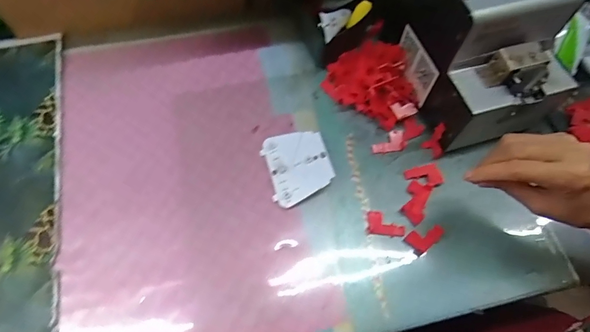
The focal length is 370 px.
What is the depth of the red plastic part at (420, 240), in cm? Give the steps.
Edges: (414, 252), (442, 227)
True size ≈ 3.9 cm
Size in pixels = √((442 − 414)² + (252 − 227)²) = 38 px
Depth = focal length × true size / size in pixels = 370 × 3.9 / 38 = 38.0 cm
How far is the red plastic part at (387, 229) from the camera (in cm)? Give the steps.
Edges: (367, 222), (405, 227)
True size ≈ 3.9 cm
Size in pixels = √((405 − 367)² + (227 − 222)²) = 38 px
Depth = focal length × true size / size in pixels = 370 × 3.9 / 38 = 38.0 cm
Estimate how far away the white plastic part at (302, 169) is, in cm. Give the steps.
Edges: (271, 136), (291, 207)
True size ≈ 8.0 cm
Size in pixels = √((291 − 271)² + (207 − 136)²) = 74 px
Depth = focal length × true size / size in pixels = 370 × 8.0 / 74 = 40.0 cm
